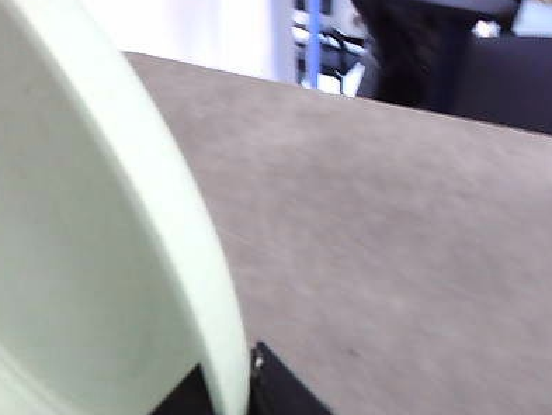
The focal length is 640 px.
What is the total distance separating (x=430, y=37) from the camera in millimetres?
1388

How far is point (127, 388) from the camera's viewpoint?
0.162 metres

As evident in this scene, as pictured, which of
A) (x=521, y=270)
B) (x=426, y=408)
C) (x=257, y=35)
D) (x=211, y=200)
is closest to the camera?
(x=426, y=408)

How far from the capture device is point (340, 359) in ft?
1.597

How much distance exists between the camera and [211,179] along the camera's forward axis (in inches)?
26.70

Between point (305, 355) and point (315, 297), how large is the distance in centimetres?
6.2

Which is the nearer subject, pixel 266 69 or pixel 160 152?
pixel 160 152

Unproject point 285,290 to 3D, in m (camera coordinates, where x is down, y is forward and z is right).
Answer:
(0.071, 0.546, 0.008)

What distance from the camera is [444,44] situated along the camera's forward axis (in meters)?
1.260

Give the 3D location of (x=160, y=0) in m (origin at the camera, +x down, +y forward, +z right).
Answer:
(-0.330, 1.029, -0.185)

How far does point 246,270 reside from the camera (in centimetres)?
56.6

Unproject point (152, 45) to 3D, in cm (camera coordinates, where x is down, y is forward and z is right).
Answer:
(-26.2, 103.9, -20.1)

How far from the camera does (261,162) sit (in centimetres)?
70.1

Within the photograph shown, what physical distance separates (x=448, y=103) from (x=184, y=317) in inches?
51.26

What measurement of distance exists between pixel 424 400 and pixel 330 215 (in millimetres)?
218

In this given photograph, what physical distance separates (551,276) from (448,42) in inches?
31.50

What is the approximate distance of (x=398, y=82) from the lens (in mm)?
1444

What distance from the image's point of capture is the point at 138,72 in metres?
0.882

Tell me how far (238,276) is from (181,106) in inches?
12.58

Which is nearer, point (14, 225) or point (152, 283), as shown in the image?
point (152, 283)

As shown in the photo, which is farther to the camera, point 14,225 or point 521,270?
point 521,270

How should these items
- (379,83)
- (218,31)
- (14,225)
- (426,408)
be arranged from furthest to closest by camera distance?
(379,83)
(218,31)
(426,408)
(14,225)
